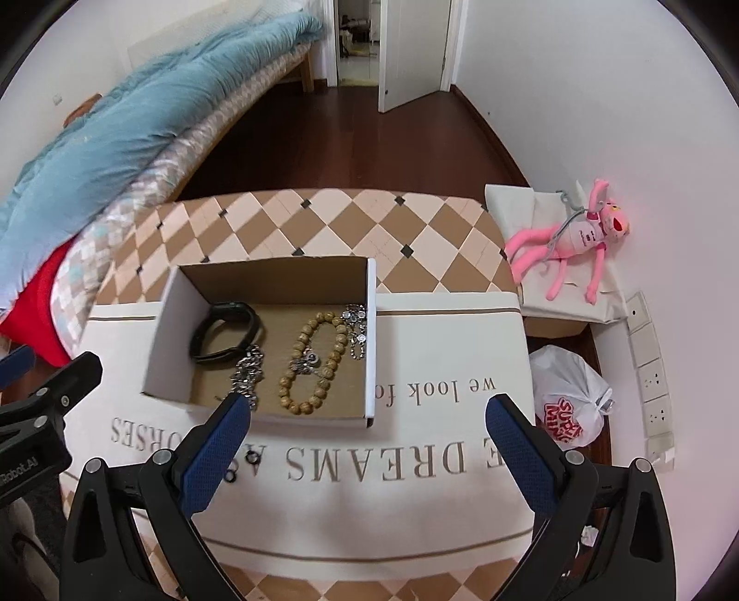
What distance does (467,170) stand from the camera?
111.2 centimetres

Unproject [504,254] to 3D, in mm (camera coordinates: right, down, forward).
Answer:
(166, -72, 310)

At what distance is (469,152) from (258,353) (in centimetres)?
141.1

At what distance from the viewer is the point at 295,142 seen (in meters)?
1.208

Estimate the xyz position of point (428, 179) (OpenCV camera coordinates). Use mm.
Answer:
(254, -560, 1064)

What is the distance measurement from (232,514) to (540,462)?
0.244m

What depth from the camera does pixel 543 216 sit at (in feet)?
2.228

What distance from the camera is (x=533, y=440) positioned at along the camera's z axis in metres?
0.071

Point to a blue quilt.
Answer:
(116, 119)

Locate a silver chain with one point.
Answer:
(247,370)

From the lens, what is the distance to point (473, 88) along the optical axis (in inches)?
50.68

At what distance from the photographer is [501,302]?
0.915 feet

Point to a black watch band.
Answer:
(226, 329)

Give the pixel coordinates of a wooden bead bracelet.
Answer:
(313, 359)

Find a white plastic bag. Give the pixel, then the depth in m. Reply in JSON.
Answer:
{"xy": [570, 402], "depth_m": 0.487}

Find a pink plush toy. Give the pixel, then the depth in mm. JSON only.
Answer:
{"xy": [572, 240], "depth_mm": 573}

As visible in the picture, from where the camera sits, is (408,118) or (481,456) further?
(408,118)

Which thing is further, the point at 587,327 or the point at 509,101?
the point at 509,101

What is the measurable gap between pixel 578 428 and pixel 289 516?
583 mm

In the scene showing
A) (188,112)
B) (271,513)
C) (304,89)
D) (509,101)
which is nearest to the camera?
(271,513)

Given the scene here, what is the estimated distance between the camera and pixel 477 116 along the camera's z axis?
132.5 centimetres

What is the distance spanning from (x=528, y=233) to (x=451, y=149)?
2.699ft

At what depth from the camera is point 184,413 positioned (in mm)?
222
